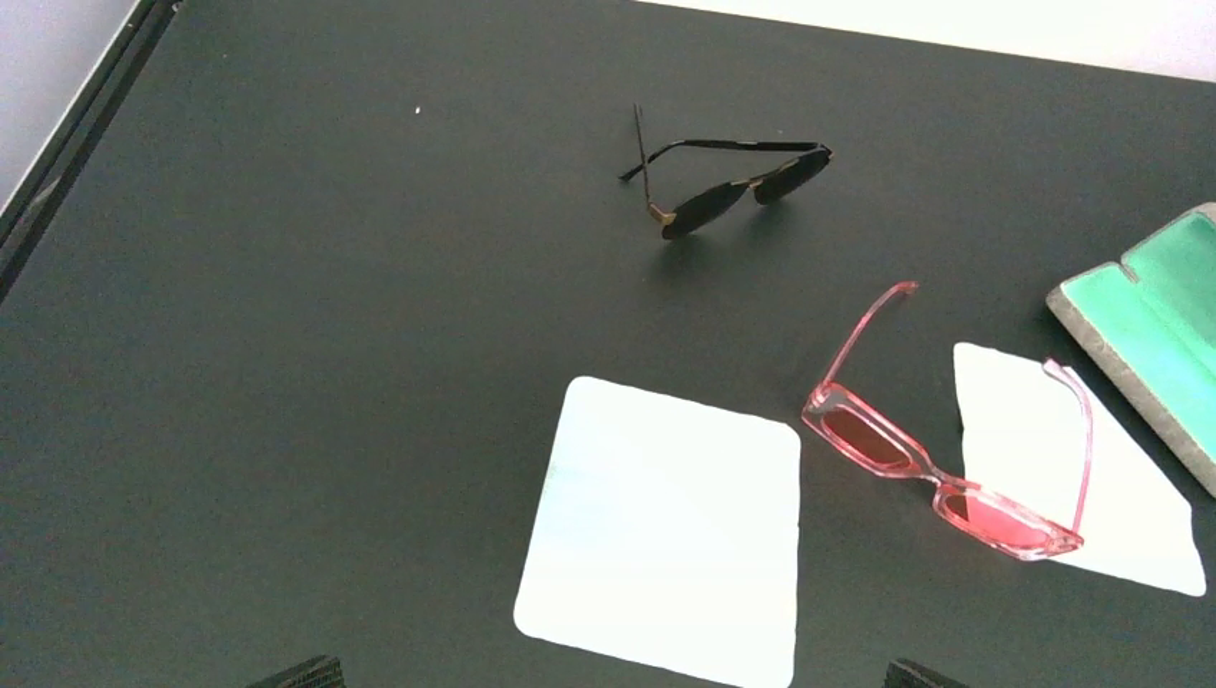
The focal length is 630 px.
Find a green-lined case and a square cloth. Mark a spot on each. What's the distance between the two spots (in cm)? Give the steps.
Green-lined case: at (1133, 307), depth ≈ 40.9 cm
Square cloth: at (660, 569), depth ≈ 30.6 cm
Offset across the image ≈ 34.9 cm
Depth offset = 40.9 − 30.6 = 10.3 cm
Total distance = √(offset across the image² + depth offset²) = √(34.9² + 10.3²) = 36.4 cm
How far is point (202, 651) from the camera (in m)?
0.261
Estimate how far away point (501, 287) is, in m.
0.379
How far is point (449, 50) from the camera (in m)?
0.490
